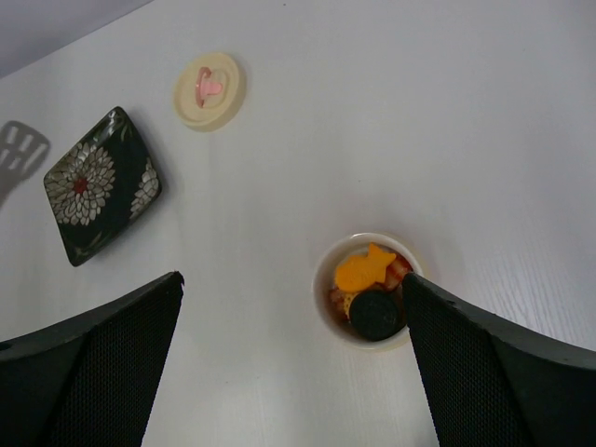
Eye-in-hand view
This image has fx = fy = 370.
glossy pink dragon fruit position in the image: Can't see any glossy pink dragon fruit.
